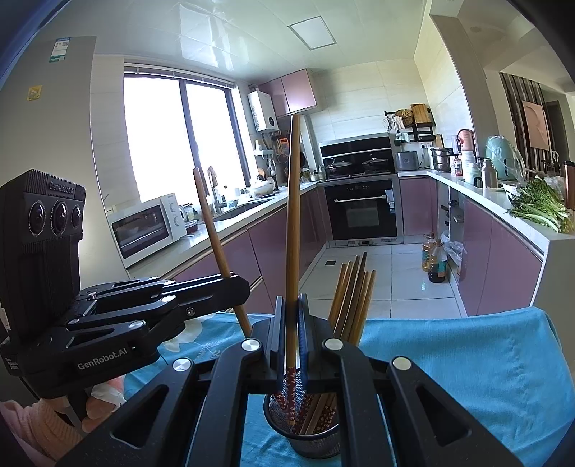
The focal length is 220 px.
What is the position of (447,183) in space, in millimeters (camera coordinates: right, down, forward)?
(1083, -445, 1160)

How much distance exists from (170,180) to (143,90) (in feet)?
2.71

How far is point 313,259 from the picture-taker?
86.59 inches

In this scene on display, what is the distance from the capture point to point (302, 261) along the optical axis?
6.354 feet

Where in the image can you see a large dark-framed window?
[172,136]

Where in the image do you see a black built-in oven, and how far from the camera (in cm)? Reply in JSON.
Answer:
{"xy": [363, 208], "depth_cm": 222.1}

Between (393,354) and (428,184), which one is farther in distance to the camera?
(428,184)

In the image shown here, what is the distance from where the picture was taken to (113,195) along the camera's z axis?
90.7cm

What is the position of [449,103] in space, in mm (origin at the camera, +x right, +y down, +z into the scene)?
(1456, -1304, 1246)

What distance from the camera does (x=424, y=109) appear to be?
73.29 inches

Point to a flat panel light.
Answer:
(311, 33)

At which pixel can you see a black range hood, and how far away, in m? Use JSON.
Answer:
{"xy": [354, 147], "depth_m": 2.341}

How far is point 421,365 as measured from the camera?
24.4cm

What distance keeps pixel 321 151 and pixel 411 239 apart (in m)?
1.51

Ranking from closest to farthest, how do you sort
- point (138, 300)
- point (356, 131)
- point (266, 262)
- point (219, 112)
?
point (138, 300) < point (266, 262) < point (219, 112) < point (356, 131)

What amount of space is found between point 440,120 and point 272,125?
195.5 centimetres

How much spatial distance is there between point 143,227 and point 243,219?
54.0 cm

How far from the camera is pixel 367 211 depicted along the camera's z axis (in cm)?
221.1

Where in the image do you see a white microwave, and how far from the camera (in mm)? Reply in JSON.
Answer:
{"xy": [147, 223], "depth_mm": 844}

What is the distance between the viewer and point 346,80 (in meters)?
2.12

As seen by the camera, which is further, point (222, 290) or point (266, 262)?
point (266, 262)

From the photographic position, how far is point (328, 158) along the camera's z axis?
2.49 metres
